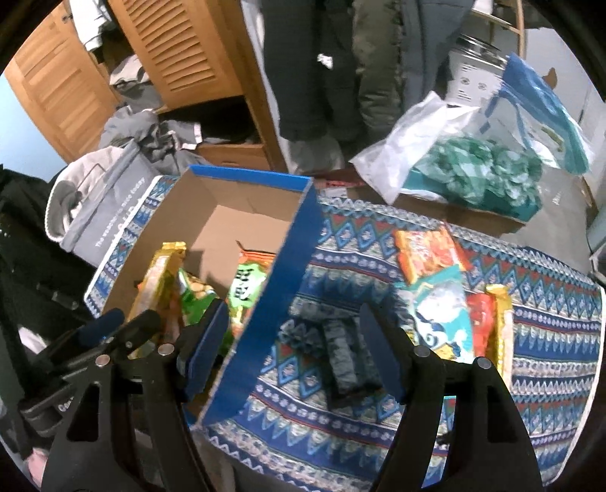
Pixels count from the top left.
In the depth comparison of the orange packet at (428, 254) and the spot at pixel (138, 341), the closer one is the spot at pixel (138, 341).
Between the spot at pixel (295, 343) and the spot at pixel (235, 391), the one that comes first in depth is the spot at pixel (235, 391).
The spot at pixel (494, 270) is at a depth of 249mm.
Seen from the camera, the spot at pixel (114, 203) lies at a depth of 475mm.
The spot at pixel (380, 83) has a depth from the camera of 331mm.
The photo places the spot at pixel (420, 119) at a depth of 355mm.
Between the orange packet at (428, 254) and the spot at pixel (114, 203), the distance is 681mm.
